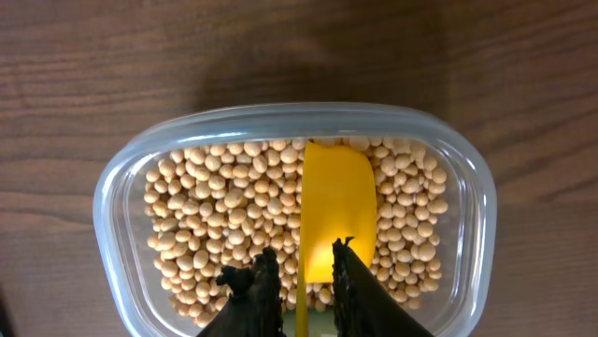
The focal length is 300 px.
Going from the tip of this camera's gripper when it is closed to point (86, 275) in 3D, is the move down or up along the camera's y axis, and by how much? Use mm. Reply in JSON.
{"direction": "down", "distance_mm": 44}

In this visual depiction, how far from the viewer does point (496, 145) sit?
7.31 inches

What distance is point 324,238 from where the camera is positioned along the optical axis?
12.3 cm

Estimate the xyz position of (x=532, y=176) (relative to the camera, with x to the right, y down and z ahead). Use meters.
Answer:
(0.150, 0.006, 0.191)

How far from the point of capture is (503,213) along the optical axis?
0.651 ft

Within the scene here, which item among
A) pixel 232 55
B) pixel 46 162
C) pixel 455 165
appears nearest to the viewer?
pixel 455 165

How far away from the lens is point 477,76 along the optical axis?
0.175 m

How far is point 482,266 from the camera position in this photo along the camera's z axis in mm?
125

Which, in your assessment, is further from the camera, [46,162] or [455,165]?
[46,162]

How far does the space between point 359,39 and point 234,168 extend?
10.4 centimetres

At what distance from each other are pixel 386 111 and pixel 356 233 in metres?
0.050

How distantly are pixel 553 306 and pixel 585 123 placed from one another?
13.2 centimetres

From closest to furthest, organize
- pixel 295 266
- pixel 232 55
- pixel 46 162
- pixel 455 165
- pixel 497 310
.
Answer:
pixel 455 165
pixel 295 266
pixel 232 55
pixel 46 162
pixel 497 310

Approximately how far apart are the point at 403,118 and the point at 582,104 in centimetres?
14.5

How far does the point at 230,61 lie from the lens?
176mm

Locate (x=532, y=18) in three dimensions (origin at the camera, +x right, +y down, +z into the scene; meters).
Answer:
(0.130, -0.082, 0.166)

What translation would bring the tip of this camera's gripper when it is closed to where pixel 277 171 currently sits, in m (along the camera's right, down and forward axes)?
(-0.008, -0.033, 0.038)

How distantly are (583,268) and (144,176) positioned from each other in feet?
0.921

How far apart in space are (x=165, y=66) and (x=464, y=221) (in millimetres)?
176

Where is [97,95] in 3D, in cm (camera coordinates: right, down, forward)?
(-12.1, -4.3, 18.3)

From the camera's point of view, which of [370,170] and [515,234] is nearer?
[370,170]

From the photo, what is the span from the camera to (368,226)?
12.5 cm

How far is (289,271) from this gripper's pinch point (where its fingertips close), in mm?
53

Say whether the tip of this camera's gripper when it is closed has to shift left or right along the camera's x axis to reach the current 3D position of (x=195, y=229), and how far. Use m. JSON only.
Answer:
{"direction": "left", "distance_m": 0.044}

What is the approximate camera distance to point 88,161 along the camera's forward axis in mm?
195

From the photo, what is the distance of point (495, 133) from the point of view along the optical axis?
0.184 metres

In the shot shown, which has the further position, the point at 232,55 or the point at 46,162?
the point at 46,162
